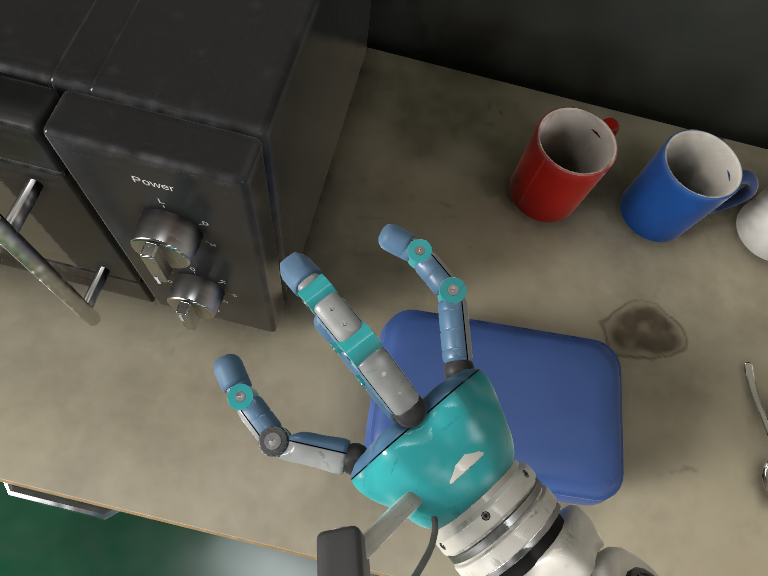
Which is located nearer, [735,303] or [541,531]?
[541,531]

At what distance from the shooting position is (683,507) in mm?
536

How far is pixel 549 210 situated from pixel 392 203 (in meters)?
0.16

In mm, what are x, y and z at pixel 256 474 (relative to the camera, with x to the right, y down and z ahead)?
(-109, 160, 508)

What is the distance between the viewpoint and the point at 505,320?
1.928ft

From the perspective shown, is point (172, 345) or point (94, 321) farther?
point (172, 345)

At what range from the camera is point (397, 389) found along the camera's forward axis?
0.26 meters

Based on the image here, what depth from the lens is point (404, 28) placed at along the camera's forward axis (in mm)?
695

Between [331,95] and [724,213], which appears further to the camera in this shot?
[724,213]

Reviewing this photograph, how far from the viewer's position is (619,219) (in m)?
0.65

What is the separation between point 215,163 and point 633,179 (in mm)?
518

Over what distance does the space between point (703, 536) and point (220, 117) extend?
529 millimetres

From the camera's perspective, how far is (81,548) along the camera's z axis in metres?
1.18

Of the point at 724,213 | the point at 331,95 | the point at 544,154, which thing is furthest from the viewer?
the point at 724,213

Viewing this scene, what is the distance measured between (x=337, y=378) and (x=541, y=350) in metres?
0.18

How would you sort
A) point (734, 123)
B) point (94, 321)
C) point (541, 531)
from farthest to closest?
point (734, 123)
point (94, 321)
point (541, 531)

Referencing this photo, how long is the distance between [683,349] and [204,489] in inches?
18.66

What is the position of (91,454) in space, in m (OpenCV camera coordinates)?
(-0.247, 0.141, 0.501)

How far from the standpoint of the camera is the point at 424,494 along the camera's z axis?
26.7 centimetres

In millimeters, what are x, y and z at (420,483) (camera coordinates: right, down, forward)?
(16, 88, 266)

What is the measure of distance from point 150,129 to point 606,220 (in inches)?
19.39

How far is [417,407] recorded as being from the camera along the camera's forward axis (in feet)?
0.87

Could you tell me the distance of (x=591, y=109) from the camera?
70.3cm
